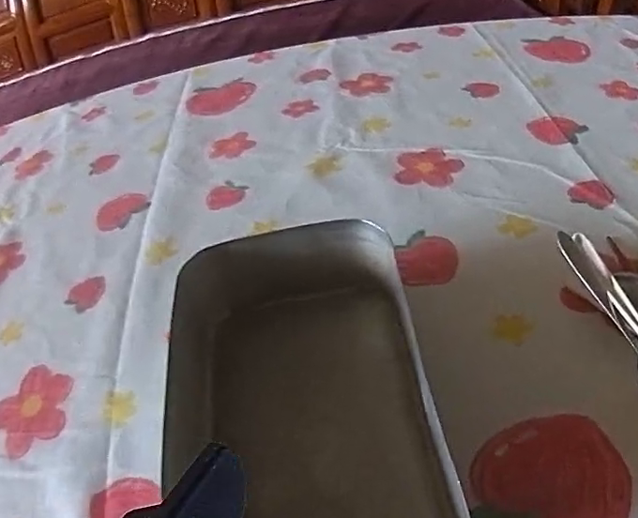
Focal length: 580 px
Q1. Report the point-to-point distance between point [110, 119] and point [337, 457]. (Unit: inches)
A1. Approx. 20.0 inches

Q2. Point [425, 6] — depth (inches)?
A2. Approx. 41.2 inches

Q3. distance camera point [356, 174]
(Unit: inches)
A3. Approx. 18.0 inches

Q4. Along the viewing direction, how far away is point [517, 10] (inches)?
A4. Approx. 38.4 inches

